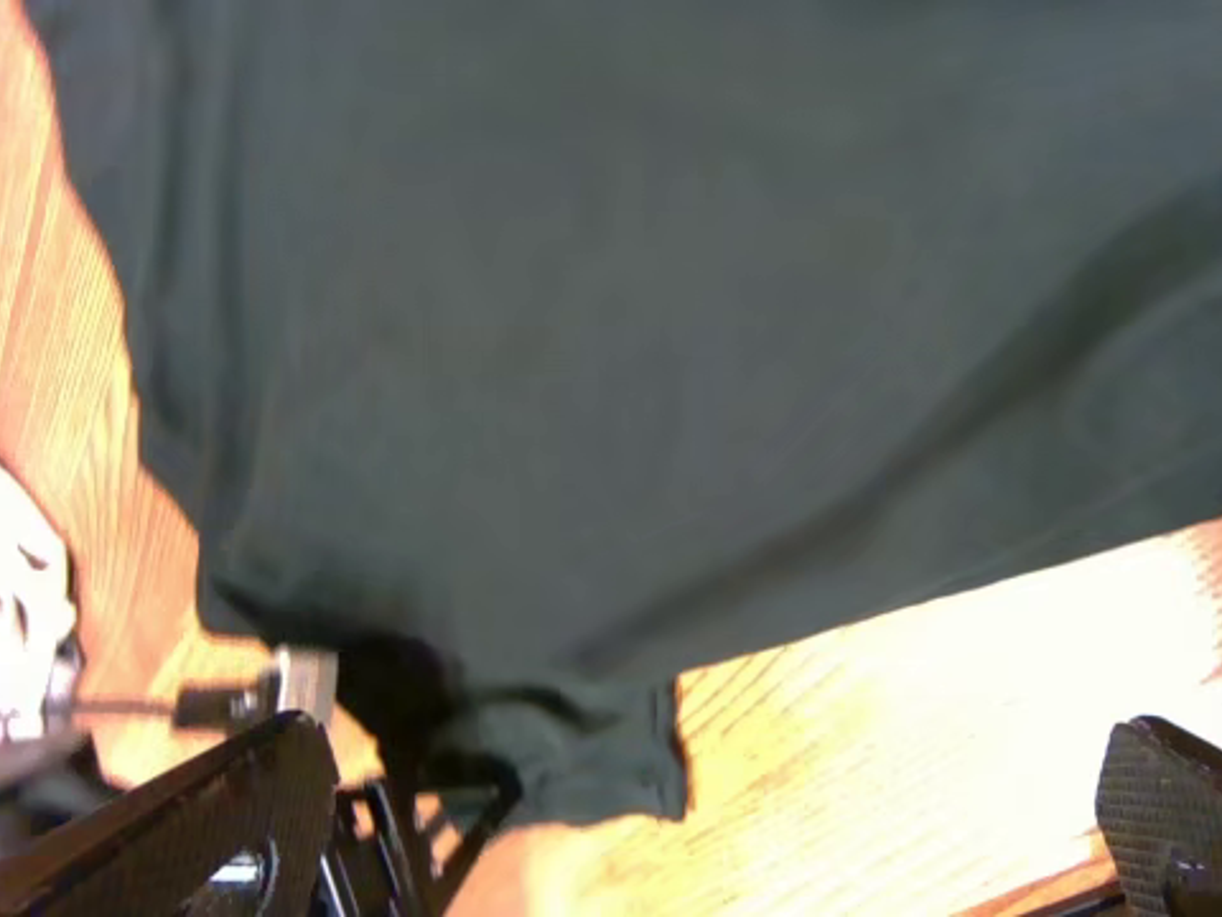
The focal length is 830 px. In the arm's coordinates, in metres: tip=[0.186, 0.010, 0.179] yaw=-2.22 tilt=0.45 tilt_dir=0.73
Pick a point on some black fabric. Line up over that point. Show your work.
Black fabric: at (703, 322)
Spot straight below the gripper: (983, 382)
Error right in the image ≈ -0.098 m
Error up in the image ≈ 0.010 m
Image right, in the arm's axes = (cos(yaw), sin(yaw)) = (cos(-2.22), sin(-2.22)) = (-0.605, -0.797)
Image up, in the arm's axes = (-sin(yaw), cos(yaw)) = (0.797, -0.605)
Move = error right * image right + error up * image up = -0.098 * (-0.605, -0.797) + 0.010 * (0.797, -0.605) = (0.067, 0.072) m
Goal = tip + move = (0.186, 0.010) + (0.067, 0.072) = (0.253, 0.082) m
Length of the move = sqrt(0.067^2 + 0.072^2) = 0.098 m
Lined up before moving (within 0.02 m)? 0.098 >= 0.02, so no
